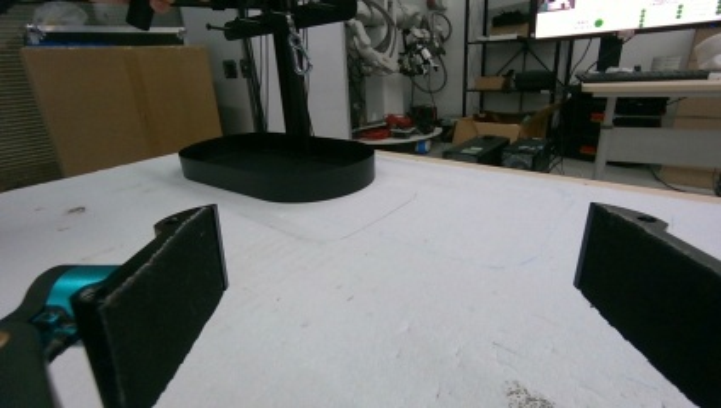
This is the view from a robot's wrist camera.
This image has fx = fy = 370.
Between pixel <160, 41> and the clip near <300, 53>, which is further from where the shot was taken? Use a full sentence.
Of the clip near <300, 53> and pixel <160, 41>, the one sitting further away is pixel <160, 41>.
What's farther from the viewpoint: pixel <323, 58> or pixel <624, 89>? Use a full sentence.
Of the two, pixel <323, 58> and pixel <624, 89>, the farther is pixel <323, 58>.
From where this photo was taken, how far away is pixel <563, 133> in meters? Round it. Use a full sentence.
Relative to the camera, pixel <563, 133> sits at a depth of 2.5 m.
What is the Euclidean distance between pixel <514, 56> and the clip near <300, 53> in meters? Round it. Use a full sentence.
The estimated distance from the clip near <300, 53> to pixel <514, 56> is 3.1 m.
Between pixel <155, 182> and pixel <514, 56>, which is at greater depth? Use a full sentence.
Of pixel <155, 182> and pixel <514, 56>, the more remote from the camera is pixel <514, 56>.
